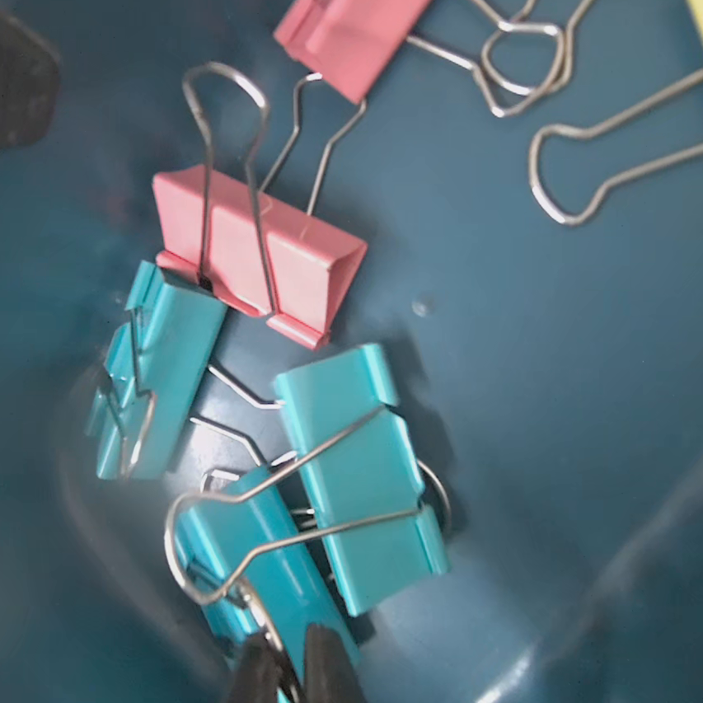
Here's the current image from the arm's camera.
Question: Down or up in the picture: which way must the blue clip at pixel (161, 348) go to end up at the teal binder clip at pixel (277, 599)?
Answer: down

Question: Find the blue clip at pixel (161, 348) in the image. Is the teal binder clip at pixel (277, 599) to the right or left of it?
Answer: right

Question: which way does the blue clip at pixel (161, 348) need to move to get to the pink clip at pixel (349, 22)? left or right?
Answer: right

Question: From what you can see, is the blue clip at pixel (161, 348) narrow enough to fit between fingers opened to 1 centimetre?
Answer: no

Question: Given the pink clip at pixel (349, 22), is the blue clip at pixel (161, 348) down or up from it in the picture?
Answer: down

